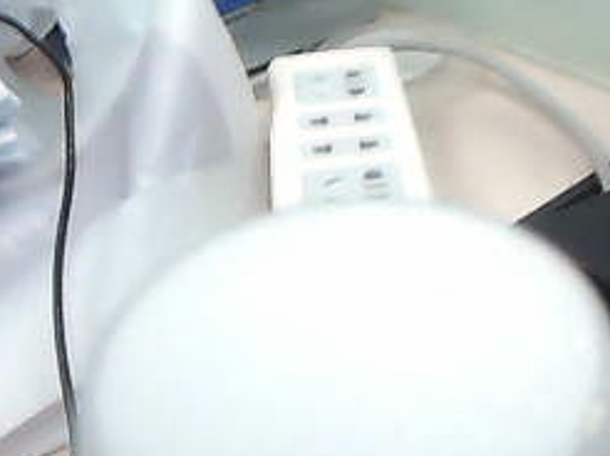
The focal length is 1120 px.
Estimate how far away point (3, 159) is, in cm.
40.2
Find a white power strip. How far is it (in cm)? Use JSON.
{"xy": [343, 142], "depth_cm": 41.7}
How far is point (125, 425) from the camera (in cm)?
7.4
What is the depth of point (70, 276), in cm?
34.7
